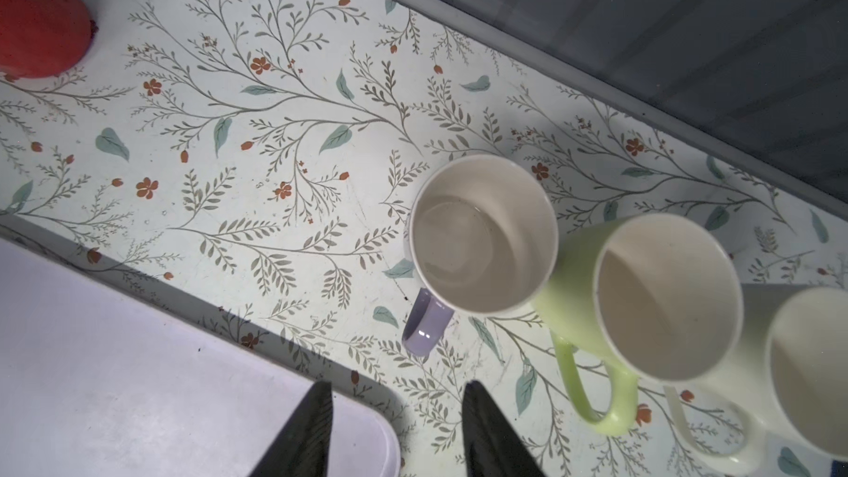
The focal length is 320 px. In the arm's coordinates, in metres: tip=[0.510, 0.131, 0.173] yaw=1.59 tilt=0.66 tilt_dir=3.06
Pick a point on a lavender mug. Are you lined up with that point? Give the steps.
Lavender mug: at (482, 219)
Going straight down, the gripper lands at: (381, 324)
Error right in the image ≈ 0.085 m
Error up in the image ≈ 0.080 m
Image right, in the arm's axes = (cos(yaw), sin(yaw)) = (cos(1.59), sin(1.59)) = (-0.019, 1.000)
Image up, in the arm's axes = (-sin(yaw), cos(yaw)) = (-1.000, -0.019)
Move = error right · image right + error up · image up = 0.085 · (-0.019, 1.000) + 0.080 · (-1.000, -0.019) = (-0.082, 0.083) m
Goal = tip + move = (0.510, 0.131) + (-0.082, 0.083) = (0.428, 0.214) m
Length of the move = √((-0.082)² + 0.083²) = 0.117 m
Lined up (within 0.02 m)? 0.117 ≥ 0.02, so no
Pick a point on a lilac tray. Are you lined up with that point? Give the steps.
Lilac tray: at (119, 409)
Going straight down, the gripper lands at: (381, 324)
Error right in the image ≈ -0.188 m
Error up in the image ≈ -0.052 m
Image right, in the arm's axes = (cos(yaw), sin(yaw)) = (cos(1.59), sin(1.59)) = (-0.019, 1.000)
Image up, in the arm's axes = (-sin(yaw), cos(yaw)) = (-1.000, -0.019)
Move = error right · image right + error up · image up = -0.188 · (-0.019, 1.000) + (-0.052) · (-1.000, -0.019) = (0.056, -0.187) m
Goal = tip + move = (0.510, 0.131) + (0.056, -0.187) = (0.566, -0.056) m
Length of the move = √(0.056² + (-0.187)²) = 0.195 m
Lined up (within 0.02 m)? 0.195 ≥ 0.02, so no
